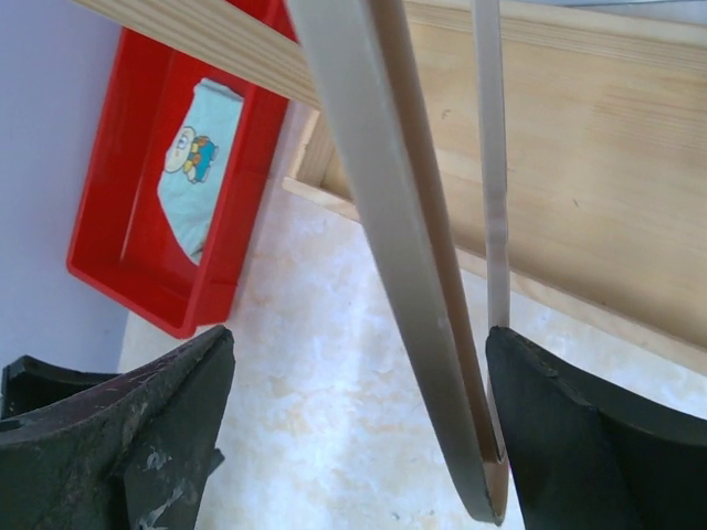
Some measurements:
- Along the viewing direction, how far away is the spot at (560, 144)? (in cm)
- Approximately 42.9 centimetres.
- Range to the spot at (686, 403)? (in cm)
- Approximately 36.9 centimetres.
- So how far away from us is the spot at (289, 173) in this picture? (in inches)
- Approximately 21.3 inches.
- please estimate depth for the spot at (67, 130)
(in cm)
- Approximately 69.3 centimetres.
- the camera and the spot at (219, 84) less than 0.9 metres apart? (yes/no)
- Yes.
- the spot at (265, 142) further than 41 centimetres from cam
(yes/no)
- Yes.
